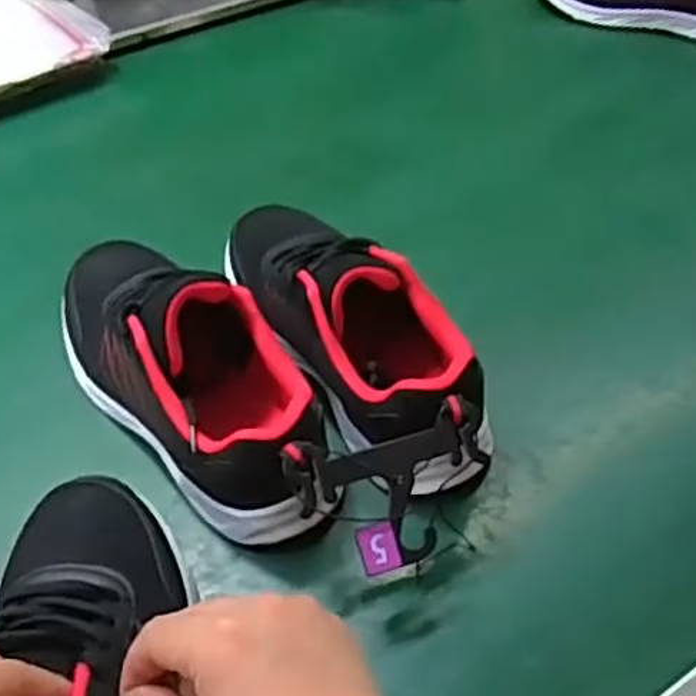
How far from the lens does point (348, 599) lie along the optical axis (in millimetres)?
456

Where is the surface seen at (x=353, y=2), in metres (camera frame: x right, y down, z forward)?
(0.006, -0.368, 0.913)

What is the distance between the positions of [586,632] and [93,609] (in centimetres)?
23.9

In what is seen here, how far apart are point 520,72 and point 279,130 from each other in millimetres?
239

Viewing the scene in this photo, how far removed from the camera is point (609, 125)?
0.75 metres

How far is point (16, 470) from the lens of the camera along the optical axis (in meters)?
0.54

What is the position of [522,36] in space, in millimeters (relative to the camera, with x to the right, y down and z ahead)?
(175, -312, 854)

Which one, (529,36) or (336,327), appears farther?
(529,36)

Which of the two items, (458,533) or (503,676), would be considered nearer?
(503,676)

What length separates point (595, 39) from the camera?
83.0cm

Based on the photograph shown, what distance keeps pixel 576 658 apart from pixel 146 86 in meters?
0.64

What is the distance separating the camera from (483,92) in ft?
2.64

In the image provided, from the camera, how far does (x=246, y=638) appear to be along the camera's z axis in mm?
294

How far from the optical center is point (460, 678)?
0.42 metres

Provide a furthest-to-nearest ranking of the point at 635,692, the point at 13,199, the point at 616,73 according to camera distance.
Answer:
the point at 616,73 > the point at 13,199 > the point at 635,692

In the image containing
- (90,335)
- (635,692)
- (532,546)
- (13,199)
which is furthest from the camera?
(13,199)

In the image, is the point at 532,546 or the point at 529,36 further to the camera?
the point at 529,36

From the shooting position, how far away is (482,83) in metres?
0.81

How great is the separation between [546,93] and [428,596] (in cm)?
51.9

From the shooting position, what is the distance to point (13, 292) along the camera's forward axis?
25.12 inches

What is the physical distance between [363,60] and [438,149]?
0.466 feet

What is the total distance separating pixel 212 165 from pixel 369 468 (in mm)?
409

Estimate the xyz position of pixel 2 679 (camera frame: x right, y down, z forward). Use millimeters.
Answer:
(-122, 117, 305)
